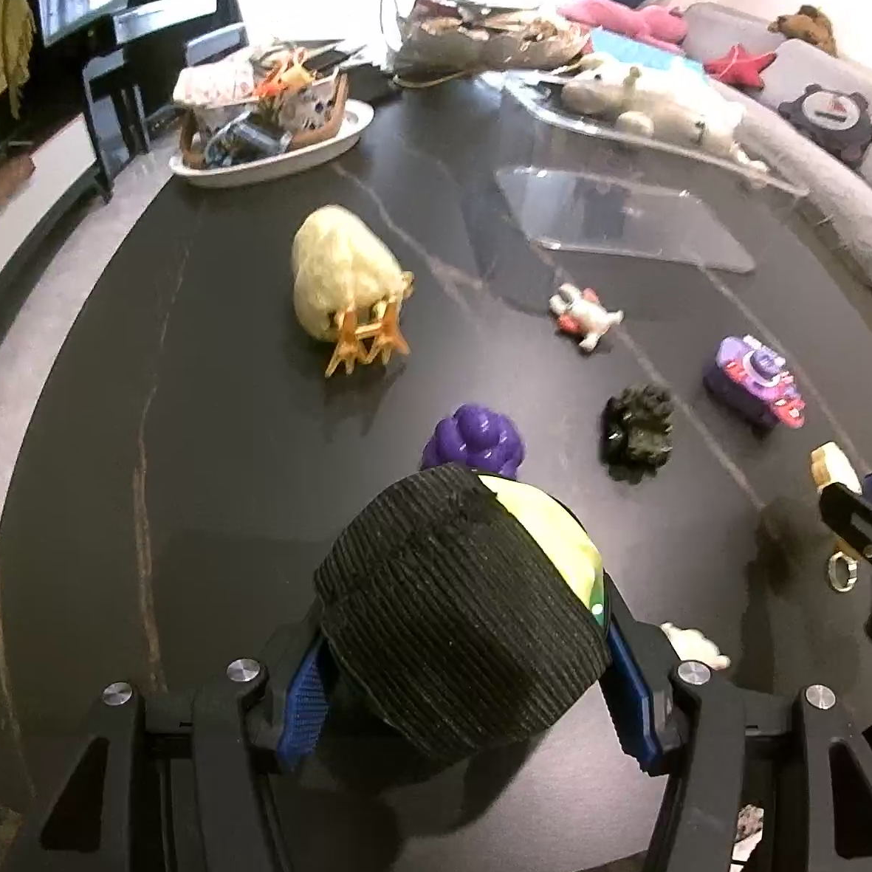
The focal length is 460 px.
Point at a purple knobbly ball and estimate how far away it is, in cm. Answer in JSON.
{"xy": [480, 439], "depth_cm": 16.7}
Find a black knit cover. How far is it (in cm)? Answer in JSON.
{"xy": [451, 619], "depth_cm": 6.9}
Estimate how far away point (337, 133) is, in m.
0.328
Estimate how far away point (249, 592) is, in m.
0.157
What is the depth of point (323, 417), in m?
0.198
